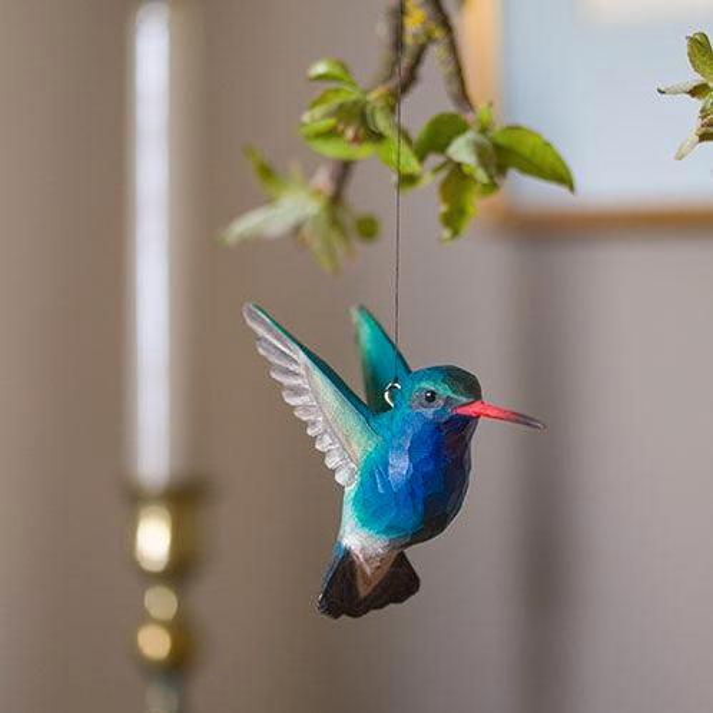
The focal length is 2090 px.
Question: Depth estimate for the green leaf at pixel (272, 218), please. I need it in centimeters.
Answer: In camera coordinates, the green leaf at pixel (272, 218) has a depth of 71.2cm.

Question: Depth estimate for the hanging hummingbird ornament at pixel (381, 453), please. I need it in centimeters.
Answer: In camera coordinates, the hanging hummingbird ornament at pixel (381, 453) has a depth of 60.2cm.

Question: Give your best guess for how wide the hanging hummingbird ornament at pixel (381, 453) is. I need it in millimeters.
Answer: The span of the hanging hummingbird ornament at pixel (381, 453) from edge to edge is 84mm.

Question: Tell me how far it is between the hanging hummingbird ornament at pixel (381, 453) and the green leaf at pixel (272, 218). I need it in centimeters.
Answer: The 3D distance between the hanging hummingbird ornament at pixel (381, 453) and the green leaf at pixel (272, 218) comes to 13.8cm.

